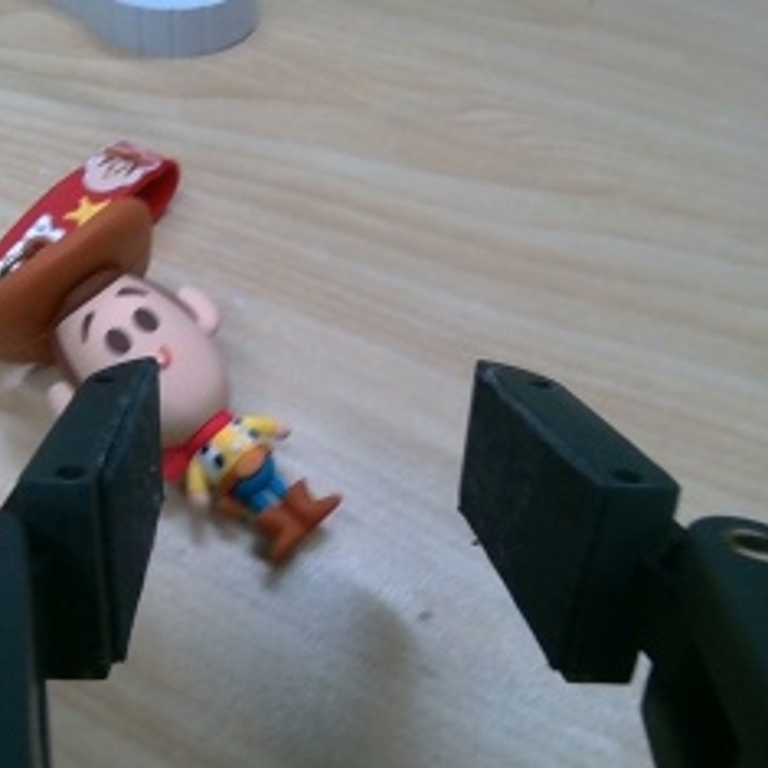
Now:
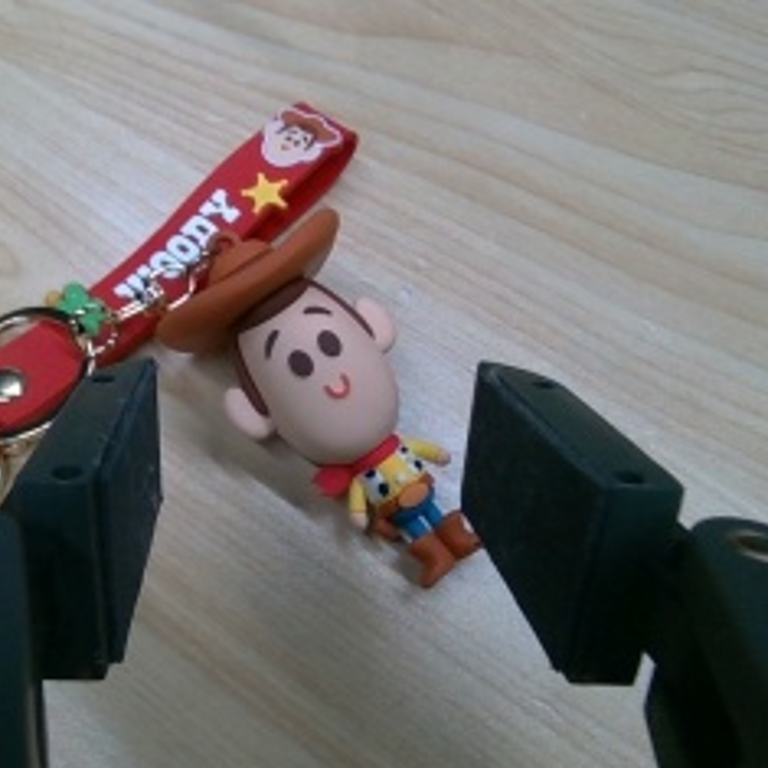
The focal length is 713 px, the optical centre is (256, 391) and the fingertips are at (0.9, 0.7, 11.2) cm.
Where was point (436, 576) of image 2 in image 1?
[284, 550]
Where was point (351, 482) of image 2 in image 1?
[188, 463]
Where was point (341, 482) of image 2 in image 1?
[178, 464]
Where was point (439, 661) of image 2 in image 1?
[308, 644]
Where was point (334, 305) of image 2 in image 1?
[152, 289]
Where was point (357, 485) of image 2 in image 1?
[195, 465]
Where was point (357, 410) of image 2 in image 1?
[182, 381]
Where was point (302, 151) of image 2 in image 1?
[122, 177]
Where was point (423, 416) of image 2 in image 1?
[265, 404]
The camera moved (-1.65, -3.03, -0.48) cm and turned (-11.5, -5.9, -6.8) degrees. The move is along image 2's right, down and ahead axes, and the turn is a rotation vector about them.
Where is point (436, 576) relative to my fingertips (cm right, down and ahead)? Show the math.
Match in image 1: (284, 550)
Lens distortion: small
With the camera's turn undone = (284, 550) rotated by (11.5, 5.9, 6.8) degrees = (346, 412)
Disparity in y = 412 - 576 = -164 px
Pixels from centre = 412 - 391 = 21 px
Depth = (focal length × move down - pixels from centre × move ahead) / disparity = (713 × (-3.03) - 21 × (-0.48)) / (-164) = (-2160.39 - (-10.08)) / (-164) = -2150.31 / (-164) = 13.1 cm
Right of the camera = (x - centre x) × depth / focal length = (436 - 256) × 13.1 / 713 = 3.3 cm
Down from the camera = (y - centre y) × depth / focal length = (576 - 391) × 13.1 / 713 = 3.4 cm
From the fingertips = (right, down, depth) - fingertips = (3.3, 3.4, 13.1) - (0.9, 0.7, 11.2) = (2.4, 2.7, 1.9) cm
Between the fingers? no
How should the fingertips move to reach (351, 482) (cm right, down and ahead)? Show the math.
Match in image 1: (188, 463)
Lens distortion: small
With the camera's turn undone = (188, 463) rotated by (11.5, 5.9, 6.8) degrees = (262, 315)
Disparity in y = 315 - 482 = -167 px
Pixels from centre = 315 - 391 = -76 px
Depth = (focal length × move down - pixels from centre × move ahead) / disparity = (713 × (-3.03) - (-76) × (-0.48)) / (-167) = (-2160.39 - 36.48) / (-167) = -2196.87 / (-167) = 13.2 cm
Right of the camera = (x - centre x) × depth / focal length = (351 - 256) × 13.2 / 713 = 1.8 cm
Down from the camera = (y - centre y) × depth / focal length = (482 - 391) × 13.2 / 713 = 1.7 cm
From the fingertips = (right, down, depth) - fingertips = (1.8, 1.7, 13.2) - (0.9, 0.7, 11.2) = (0.9, 1.0, 2.0) cm
Between the fingers? no
